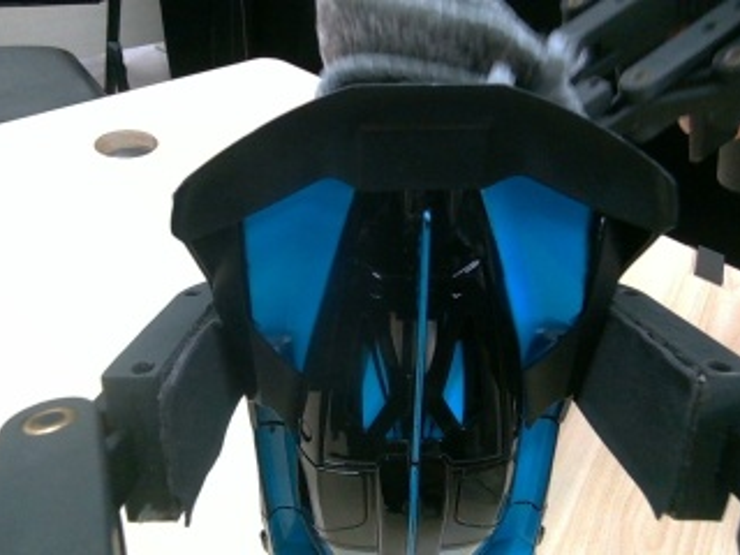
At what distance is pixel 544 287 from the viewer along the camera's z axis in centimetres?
7.9

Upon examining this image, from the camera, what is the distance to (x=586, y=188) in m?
0.068

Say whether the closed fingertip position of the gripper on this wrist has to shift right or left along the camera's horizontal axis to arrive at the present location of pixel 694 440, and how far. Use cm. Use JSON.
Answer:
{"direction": "right", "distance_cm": 3.4}

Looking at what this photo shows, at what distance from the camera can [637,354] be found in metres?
0.075

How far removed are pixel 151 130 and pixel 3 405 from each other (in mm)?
277

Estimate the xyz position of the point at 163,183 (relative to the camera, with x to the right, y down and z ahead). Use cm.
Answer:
(-15.7, -7.1, 37.5)

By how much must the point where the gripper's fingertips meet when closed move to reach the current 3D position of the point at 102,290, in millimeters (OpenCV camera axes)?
(-163, 0, 175)

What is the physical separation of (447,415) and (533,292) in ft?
0.081

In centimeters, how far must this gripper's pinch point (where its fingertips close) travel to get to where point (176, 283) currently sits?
22.6

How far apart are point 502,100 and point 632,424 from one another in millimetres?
51

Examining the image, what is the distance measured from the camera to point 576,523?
0.768 feet

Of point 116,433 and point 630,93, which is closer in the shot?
point 116,433

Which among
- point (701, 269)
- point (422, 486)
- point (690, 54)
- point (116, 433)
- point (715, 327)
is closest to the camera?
point (116, 433)

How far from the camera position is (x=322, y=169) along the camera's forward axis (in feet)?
0.224

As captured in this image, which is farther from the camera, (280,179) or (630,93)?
(630,93)

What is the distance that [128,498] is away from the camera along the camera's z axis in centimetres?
7.0

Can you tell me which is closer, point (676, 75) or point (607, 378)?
point (607, 378)

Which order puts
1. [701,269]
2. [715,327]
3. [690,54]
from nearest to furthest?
[690,54] < [715,327] < [701,269]

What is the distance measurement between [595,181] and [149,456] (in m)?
0.071

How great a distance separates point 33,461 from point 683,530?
0.281 m

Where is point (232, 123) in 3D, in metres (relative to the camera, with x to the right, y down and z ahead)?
(-0.128, -0.142, 0.460)

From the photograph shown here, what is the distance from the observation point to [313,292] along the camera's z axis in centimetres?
8.0

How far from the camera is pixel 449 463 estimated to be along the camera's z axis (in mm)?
87

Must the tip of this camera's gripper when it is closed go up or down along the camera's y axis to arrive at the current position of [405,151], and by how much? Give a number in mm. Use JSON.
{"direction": "up", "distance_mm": 24}

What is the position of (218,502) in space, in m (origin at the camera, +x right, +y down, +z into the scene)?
(-0.065, 0.097, 0.214)

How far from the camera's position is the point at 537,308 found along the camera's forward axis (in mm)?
81
